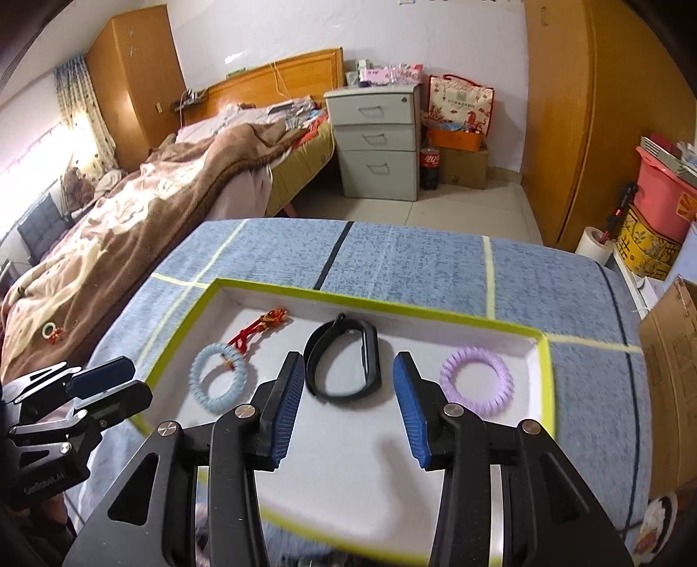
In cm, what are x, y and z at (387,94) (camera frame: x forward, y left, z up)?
(87.9, -17.1, 82.2)

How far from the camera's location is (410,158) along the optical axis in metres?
1.10

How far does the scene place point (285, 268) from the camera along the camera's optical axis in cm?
27.1

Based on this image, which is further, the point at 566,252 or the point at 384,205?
the point at 384,205

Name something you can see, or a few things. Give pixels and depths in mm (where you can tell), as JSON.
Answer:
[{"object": "purple coil bracelet", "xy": [475, 379]}, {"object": "blue speckled tablecloth", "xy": [414, 261], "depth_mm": 248}, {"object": "black wristband", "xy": [344, 367], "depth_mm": 188}]

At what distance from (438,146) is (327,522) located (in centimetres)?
149.0

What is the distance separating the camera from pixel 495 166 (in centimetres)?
133.1

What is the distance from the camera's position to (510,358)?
0.546 feet

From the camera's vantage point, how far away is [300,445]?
153mm

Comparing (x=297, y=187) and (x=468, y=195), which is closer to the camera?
(x=297, y=187)

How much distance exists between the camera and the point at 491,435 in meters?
0.07

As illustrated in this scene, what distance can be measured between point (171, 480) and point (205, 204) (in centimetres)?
69.4

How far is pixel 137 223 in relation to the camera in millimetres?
620

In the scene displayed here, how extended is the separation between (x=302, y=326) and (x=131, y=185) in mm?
1586

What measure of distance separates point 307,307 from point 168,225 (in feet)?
1.92

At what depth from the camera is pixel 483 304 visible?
0.20 metres

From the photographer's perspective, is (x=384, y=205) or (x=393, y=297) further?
(x=384, y=205)

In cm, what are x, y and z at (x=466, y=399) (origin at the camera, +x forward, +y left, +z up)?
(15.5, -7.9, -7.0)
